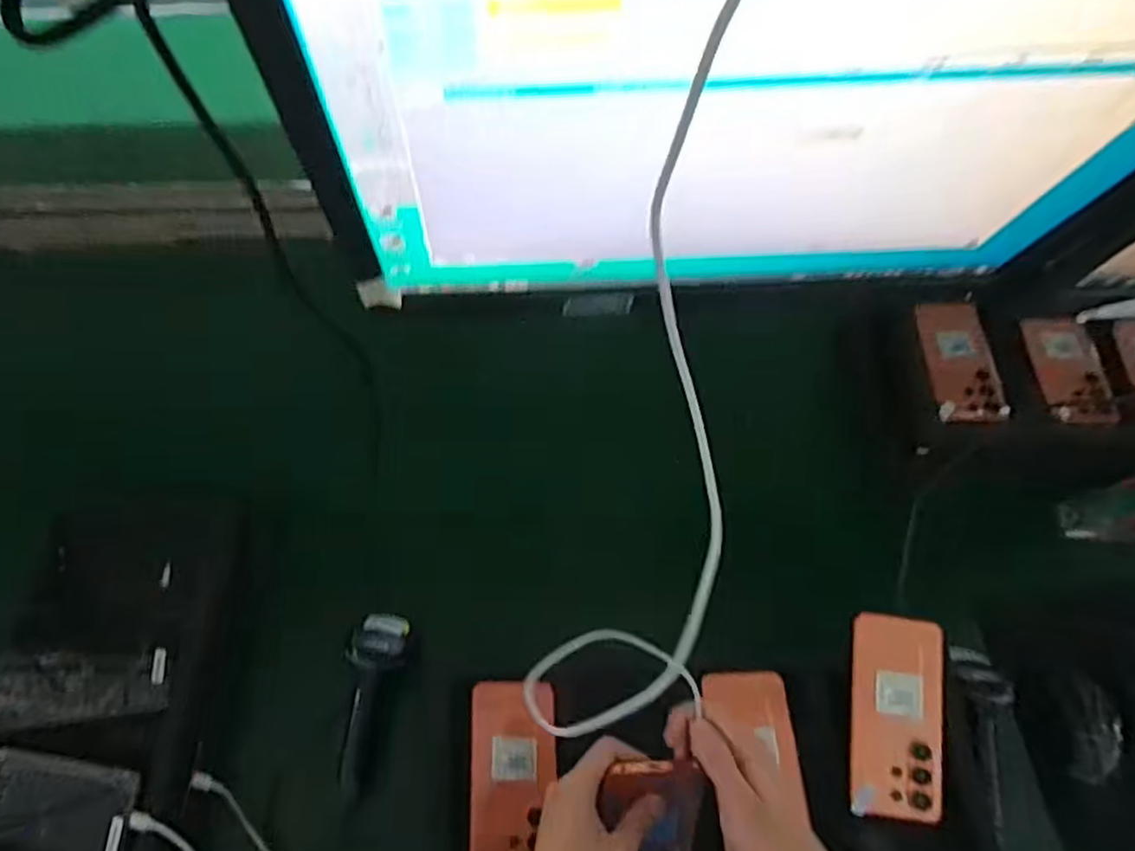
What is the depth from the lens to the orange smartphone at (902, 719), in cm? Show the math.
Edges: (898, 616), (895, 820)
Physical span across the line of sight ≈ 18.6 cm
Span in the image = sqrt((898 - 895)^2 + (820 - 616)^2) = 204 px
Focal length ≈ 680 px
Distance from the camera = focal length * physical span / span in the image = 680 * 18.6 / 204 = 62.0 cm
